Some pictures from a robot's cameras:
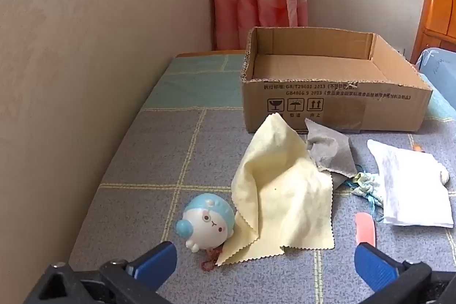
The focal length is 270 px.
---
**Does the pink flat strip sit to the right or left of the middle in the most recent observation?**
Right.

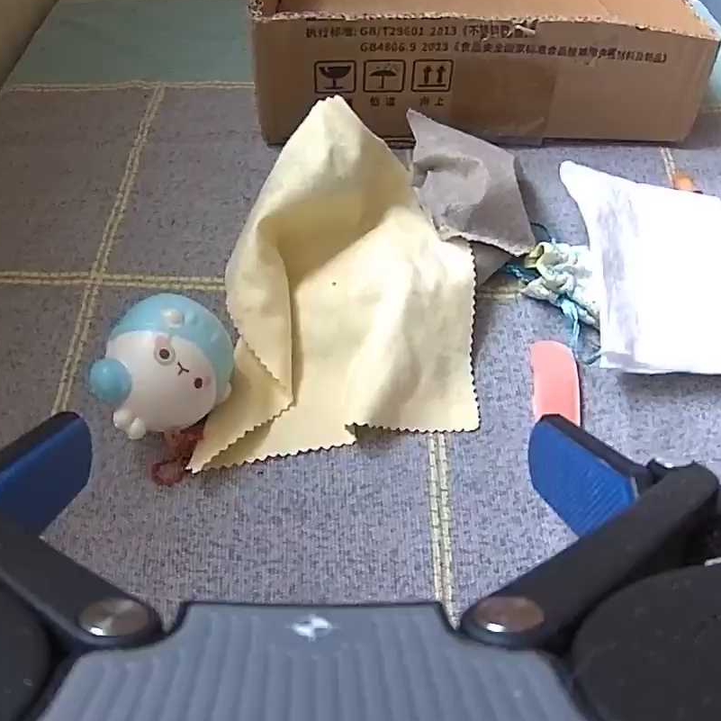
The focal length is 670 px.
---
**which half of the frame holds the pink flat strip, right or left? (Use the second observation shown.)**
Right.

